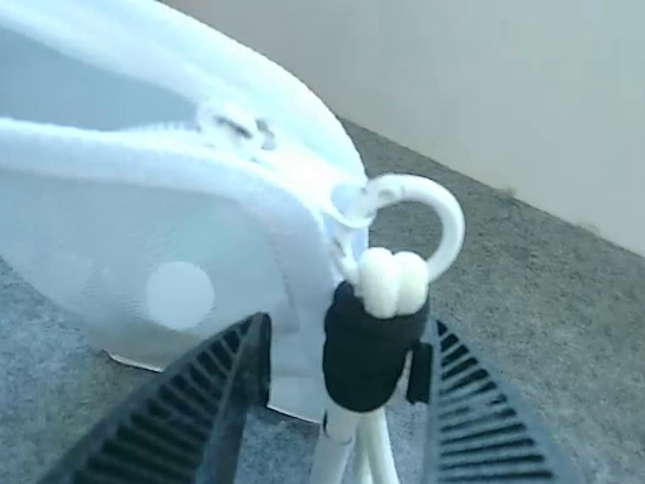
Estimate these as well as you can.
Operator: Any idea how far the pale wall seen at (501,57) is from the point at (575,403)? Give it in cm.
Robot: 25.6 cm.
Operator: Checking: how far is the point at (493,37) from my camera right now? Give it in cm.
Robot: 42.5 cm.
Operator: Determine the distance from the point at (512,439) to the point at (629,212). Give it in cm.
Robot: 36.9 cm.
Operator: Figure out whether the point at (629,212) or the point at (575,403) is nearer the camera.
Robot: The point at (575,403).
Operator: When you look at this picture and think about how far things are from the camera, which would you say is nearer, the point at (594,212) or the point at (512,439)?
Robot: The point at (512,439).
